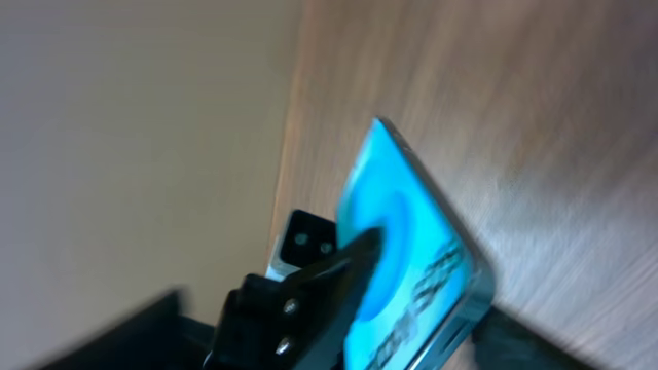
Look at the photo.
Q1. Measure the gap from the fingertips to the phone.
A1. 3cm

